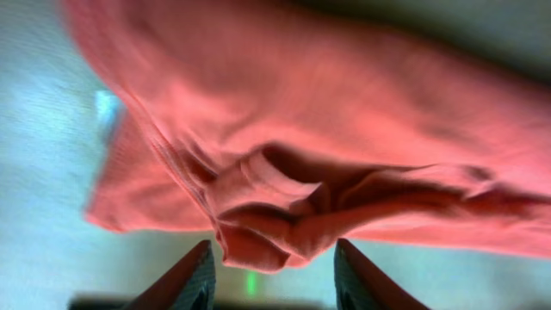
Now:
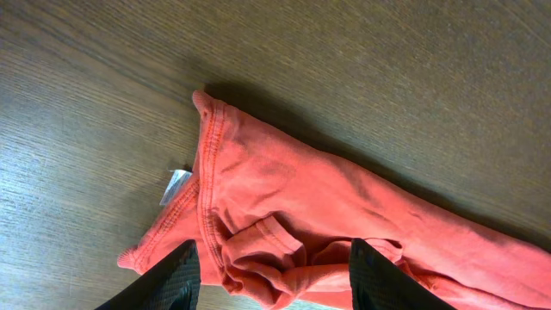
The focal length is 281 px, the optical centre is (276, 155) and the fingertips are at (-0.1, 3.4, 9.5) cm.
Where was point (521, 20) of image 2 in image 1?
out of view
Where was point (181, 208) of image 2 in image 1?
[127, 149]
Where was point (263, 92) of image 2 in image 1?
out of view
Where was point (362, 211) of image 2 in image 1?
[422, 129]
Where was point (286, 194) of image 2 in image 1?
[273, 116]
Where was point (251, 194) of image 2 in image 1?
[213, 124]
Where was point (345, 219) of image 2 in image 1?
[391, 143]
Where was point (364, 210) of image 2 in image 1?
[425, 128]
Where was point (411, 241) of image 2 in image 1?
[511, 167]
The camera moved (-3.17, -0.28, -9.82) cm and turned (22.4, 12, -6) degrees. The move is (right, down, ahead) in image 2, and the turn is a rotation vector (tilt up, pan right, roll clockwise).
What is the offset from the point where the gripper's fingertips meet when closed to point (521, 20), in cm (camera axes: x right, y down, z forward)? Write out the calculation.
Same point in image 1: out of view, so can't triangulate
Estimated depth ≈ 21.4 cm
Right of the camera ≈ 18.9 cm
Down from the camera ≈ -10.4 cm
From the fingertips = (right, down, depth) − fingertips = (18.9, -10.4, 21.4) − (-0.1, 3.4, 9.5) = (19.0, -13.8, 11.9) cm
Would closing now pinch that exact spot? no
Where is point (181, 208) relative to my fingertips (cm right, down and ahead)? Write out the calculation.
Same point in image 1: (127, 149)
Lens distortion: small
Without the rotation = (127, 149) rotated by (-22.4, -12, 6) degrees = (22, 249)
Disparity in x = 22 − 181 = -159 px
Pixels from centre = 22 − 276 = -254 px
Depth = (focal length × move right − pixels from centre × move ahead) / disparity = (281 × (-3.17) − (-254) × (-9.82)) / (-159) = (-890.77 − 2494.28) / (-159) = -3385.05 / (-159) = 21.3 cm
Right of the camera = (x − centre x) × depth / focal length = (181 − 276) × 21.3 / 281 = -7.2 cm
Down from the camera = (y − centre y) × depth / focal length = (208 − 155) × 21.3 / 281 = 4.0 cm
From the fingertips = (right, down, depth) − fingertips = (-7.2, 4.0, 21.3) − (-0.1, 3.4, 9.5) = (-7.1, 0.6, 11.8) cm
Would closing now pinch that exact spot? no
